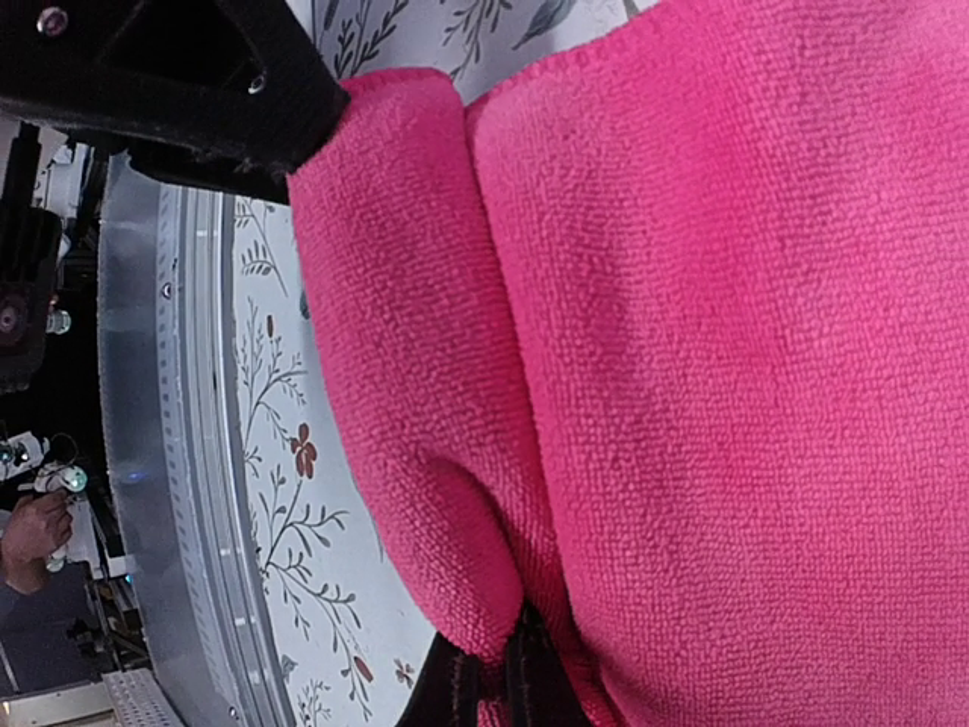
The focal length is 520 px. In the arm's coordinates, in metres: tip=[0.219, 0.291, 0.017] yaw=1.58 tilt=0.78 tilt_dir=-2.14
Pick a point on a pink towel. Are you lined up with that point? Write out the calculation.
Pink towel: at (641, 302)
Where the gripper would land if it went straight down: (493, 623)
Error right in the picture: about 0.029 m
Error up in the picture: about 0.062 m
Picture right, in the arm's axes = (cos(yaw), sin(yaw)) = (cos(1.58), sin(1.58)) = (-0.009, 1.000)
Picture up, in the arm's axes = (-sin(yaw), cos(yaw)) = (-1.000, -0.009)
Move = error right * picture right + error up * picture up = 0.029 * (-0.009, 1.000) + 0.062 * (-1.000, -0.009) = (-0.062, 0.028) m
Goal = tip + move = (0.219, 0.291) + (-0.062, 0.028) = (0.157, 0.319) m
Distance to move = sqrt((-0.062)^2 + 0.028^2) = 0.068 m
Lined up (within 0.02 m)? 0.068 >= 0.02, so no
